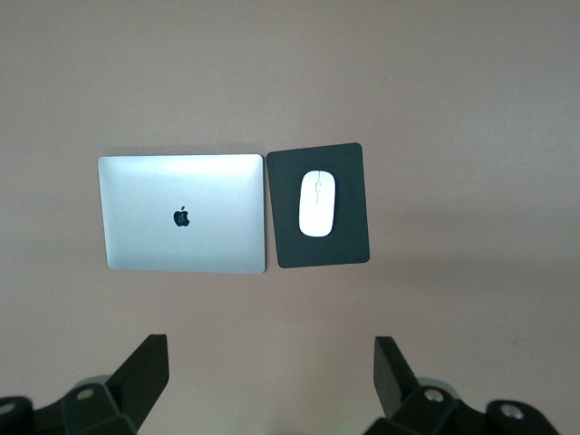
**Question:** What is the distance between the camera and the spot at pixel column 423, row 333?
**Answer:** 63.2 centimetres or so.

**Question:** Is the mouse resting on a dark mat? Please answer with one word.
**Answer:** Yes

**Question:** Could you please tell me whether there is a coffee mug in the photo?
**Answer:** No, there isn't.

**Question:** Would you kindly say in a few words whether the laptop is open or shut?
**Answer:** It is shut.

